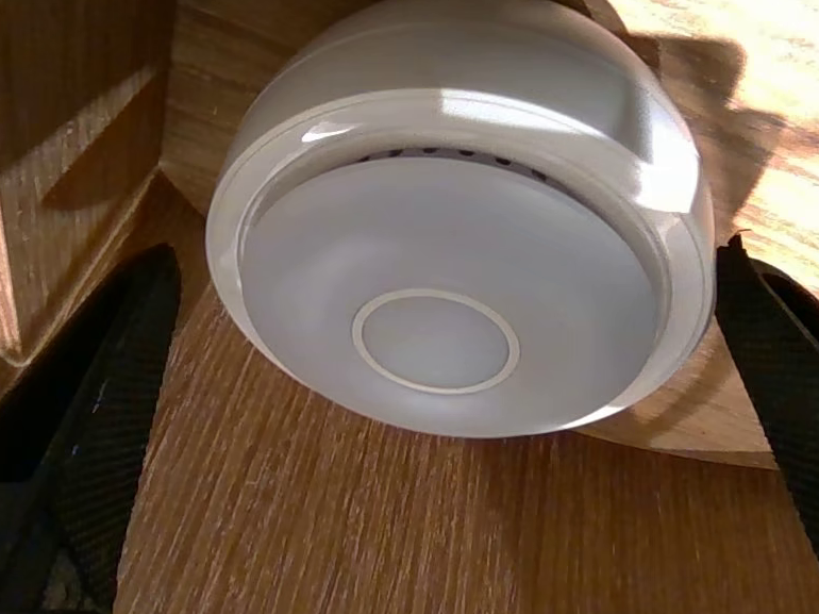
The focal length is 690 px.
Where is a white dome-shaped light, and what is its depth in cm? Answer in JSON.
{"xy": [460, 221], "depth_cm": 9.3}
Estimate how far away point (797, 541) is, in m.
0.20
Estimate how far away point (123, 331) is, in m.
0.09
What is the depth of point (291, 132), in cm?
9.7
